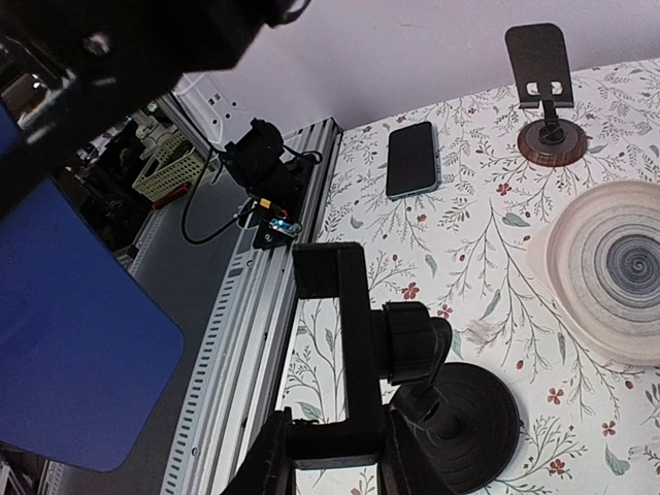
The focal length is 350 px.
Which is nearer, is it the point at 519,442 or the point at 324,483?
the point at 519,442

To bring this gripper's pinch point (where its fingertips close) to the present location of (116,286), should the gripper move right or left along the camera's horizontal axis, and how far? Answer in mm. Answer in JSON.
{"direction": "left", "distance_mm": 71}

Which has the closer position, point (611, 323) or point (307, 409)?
point (611, 323)

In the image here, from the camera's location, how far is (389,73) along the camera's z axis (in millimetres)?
583

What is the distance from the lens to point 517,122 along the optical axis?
0.423 meters

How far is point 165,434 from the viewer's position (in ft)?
1.269

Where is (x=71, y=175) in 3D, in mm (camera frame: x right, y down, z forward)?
(-2158, -582, 2338)

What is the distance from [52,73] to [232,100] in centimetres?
38.7

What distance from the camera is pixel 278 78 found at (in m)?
0.629

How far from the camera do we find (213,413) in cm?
37.5

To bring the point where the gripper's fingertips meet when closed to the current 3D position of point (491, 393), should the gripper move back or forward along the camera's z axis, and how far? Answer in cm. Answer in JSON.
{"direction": "forward", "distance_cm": 14.7}

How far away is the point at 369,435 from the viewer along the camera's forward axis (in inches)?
2.92

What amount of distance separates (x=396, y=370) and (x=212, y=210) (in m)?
0.653

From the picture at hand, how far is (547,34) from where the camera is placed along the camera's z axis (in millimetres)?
274

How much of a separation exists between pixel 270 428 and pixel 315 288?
0.052m

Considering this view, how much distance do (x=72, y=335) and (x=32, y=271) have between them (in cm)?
2.4

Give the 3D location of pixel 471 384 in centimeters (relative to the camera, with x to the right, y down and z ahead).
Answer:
(11.3, 11.1, 25.2)

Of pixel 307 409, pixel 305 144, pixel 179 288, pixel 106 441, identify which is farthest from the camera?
pixel 305 144

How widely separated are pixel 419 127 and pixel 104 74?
0.499 metres

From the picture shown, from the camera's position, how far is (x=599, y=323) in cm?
22.6

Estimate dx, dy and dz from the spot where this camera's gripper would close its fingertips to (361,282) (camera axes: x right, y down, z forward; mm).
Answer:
(8, -41, 15)

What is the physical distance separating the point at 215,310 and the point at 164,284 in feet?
0.630

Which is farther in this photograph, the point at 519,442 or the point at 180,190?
the point at 180,190

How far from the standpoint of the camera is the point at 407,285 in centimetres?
36.1

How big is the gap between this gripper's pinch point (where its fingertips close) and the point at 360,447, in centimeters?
2.1

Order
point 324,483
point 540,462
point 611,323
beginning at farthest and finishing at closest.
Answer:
point 324,483 > point 611,323 > point 540,462

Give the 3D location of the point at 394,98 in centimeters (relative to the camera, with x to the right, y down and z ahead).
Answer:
(12.0, -28.0, 62.3)
